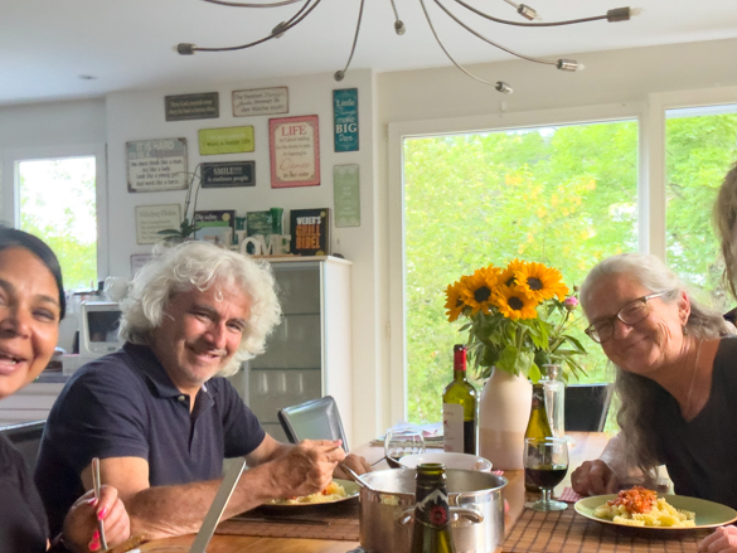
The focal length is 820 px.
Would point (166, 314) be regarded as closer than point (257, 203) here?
Yes

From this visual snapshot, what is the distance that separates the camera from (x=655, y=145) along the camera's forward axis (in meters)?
4.66

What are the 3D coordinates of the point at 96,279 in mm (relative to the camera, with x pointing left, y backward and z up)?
(1886, -5759, -24)

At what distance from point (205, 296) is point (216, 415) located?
14.5 inches

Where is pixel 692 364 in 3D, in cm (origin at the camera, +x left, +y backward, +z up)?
(-79, -197, -22)

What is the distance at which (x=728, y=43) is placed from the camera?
15.1ft

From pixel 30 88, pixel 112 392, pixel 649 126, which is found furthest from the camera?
pixel 30 88

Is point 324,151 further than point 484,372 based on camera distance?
Yes

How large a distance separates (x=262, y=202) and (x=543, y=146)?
181cm

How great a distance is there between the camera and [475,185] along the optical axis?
5.21m

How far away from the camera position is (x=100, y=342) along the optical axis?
201 inches

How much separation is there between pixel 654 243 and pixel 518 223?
837mm

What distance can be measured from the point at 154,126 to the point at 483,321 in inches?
159

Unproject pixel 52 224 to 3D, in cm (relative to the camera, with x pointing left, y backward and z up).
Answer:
(225, -596, 36)

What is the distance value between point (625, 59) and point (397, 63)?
133cm

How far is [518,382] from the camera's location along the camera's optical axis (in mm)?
2046

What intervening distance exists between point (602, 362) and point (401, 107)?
2030 millimetres

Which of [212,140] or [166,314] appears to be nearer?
[166,314]

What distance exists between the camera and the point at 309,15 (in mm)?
4232

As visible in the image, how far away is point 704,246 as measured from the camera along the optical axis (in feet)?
15.1

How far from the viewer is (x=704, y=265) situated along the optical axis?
182 inches

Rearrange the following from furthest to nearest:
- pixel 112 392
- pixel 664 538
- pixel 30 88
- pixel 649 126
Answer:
pixel 30 88
pixel 649 126
pixel 112 392
pixel 664 538

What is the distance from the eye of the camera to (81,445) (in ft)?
5.74
